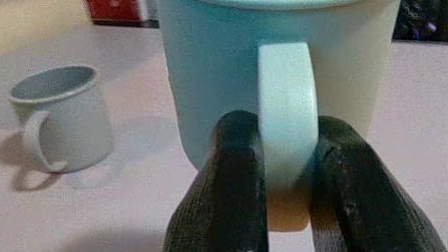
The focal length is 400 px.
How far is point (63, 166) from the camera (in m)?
0.356
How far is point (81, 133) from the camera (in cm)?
36.0
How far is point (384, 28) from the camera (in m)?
0.113
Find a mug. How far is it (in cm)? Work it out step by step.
Location: (57, 103)
Endpoints: (23, 130), (105, 108)
Size in pixels = √((105 - 23)² + (130 - 108)²) = 85 px
Real size ≈ 7.7 cm
Distance = focal length × real size / size in pixels = 400 × 7.7 / 85 = 36.2 cm
